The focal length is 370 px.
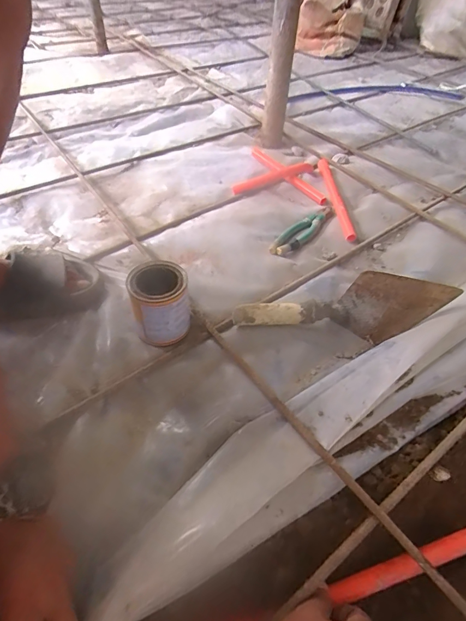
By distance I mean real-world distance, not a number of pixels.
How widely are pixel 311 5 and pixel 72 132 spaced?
5.219 feet

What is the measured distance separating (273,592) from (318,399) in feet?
0.703

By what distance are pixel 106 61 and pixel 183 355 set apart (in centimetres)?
162.1

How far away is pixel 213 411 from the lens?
0.493m

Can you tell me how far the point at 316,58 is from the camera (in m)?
1.971

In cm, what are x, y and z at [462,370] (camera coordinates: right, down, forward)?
(32.0, 8.4, 52.4)

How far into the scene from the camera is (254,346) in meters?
0.560

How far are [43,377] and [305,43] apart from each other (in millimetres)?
2172

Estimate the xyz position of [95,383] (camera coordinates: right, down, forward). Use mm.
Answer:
(-195, 103, 531)

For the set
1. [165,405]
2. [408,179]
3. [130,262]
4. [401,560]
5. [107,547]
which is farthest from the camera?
[408,179]

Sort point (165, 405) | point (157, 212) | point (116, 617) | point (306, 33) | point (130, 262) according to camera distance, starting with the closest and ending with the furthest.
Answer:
point (116, 617)
point (165, 405)
point (130, 262)
point (157, 212)
point (306, 33)

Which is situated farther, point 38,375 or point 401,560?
point 38,375

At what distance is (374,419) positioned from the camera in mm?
476

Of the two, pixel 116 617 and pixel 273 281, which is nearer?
pixel 116 617

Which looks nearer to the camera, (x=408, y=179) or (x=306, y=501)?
(x=306, y=501)

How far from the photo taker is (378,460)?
0.463m

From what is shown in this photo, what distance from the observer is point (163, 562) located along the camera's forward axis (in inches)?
13.58

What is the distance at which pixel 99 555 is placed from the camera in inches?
14.07

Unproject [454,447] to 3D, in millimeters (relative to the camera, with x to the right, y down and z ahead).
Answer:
(285, 177, 483)

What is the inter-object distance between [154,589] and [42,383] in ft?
1.041

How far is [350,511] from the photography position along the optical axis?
422 mm

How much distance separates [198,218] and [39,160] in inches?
21.62

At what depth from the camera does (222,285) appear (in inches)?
25.79
